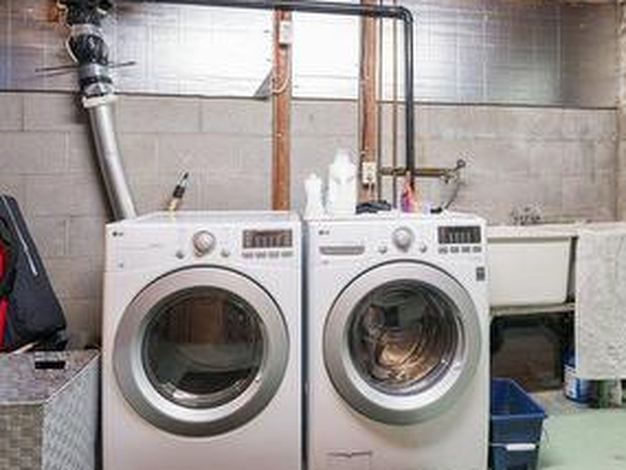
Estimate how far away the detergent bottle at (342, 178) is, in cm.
258.6
